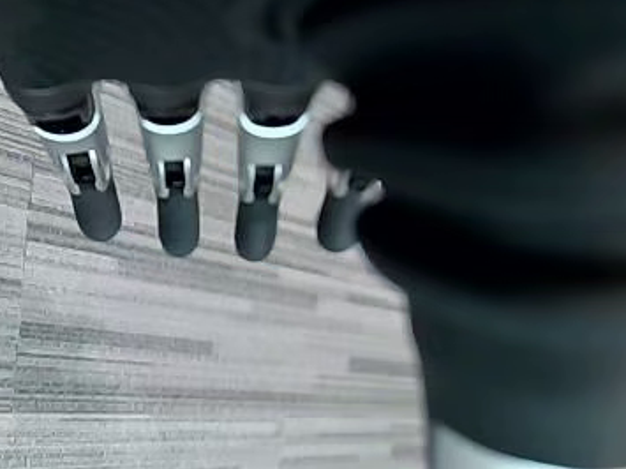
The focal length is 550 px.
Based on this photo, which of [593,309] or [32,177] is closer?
[593,309]

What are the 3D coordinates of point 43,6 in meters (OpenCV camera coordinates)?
(-0.030, -0.025, 0.063)

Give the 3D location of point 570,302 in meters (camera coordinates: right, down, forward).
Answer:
(0.030, 0.008, 0.068)

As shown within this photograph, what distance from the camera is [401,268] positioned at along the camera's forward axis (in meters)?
0.08

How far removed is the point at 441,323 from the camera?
8.0 cm

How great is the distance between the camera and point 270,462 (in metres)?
0.79

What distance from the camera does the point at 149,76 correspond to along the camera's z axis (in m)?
0.07

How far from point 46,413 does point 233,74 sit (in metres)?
0.63

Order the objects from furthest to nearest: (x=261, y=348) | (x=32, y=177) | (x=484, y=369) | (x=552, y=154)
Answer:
(x=261, y=348) → (x=32, y=177) → (x=484, y=369) → (x=552, y=154)

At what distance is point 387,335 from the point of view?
3.209 feet

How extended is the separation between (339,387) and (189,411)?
0.28 m

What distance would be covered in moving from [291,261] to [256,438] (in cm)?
27.3

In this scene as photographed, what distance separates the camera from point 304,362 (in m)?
0.84

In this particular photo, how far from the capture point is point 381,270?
81 millimetres

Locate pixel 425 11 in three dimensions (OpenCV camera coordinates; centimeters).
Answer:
(0.8, -1.5, 4.3)

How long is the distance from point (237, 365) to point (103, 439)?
0.21 metres

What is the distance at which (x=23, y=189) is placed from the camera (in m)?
0.58

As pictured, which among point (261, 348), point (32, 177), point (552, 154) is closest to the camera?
point (552, 154)

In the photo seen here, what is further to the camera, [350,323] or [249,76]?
[350,323]

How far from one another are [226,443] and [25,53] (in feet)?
2.44

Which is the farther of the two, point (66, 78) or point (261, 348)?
point (261, 348)

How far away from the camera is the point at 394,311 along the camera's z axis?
0.99m
